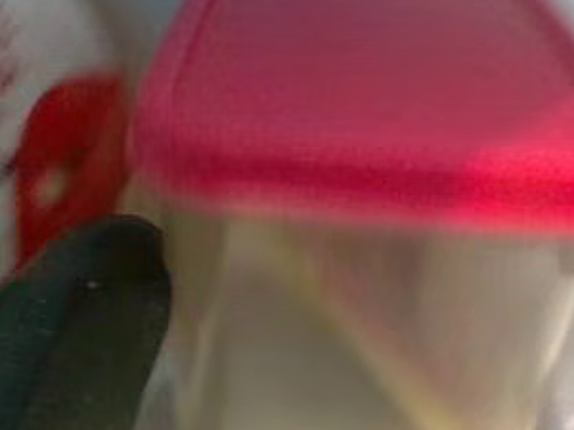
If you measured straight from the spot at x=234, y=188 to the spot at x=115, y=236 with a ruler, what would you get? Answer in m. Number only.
0.015
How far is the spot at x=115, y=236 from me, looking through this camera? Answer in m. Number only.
0.092
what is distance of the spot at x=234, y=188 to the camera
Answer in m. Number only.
0.093
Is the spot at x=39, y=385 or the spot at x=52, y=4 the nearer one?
spot at x=39, y=385
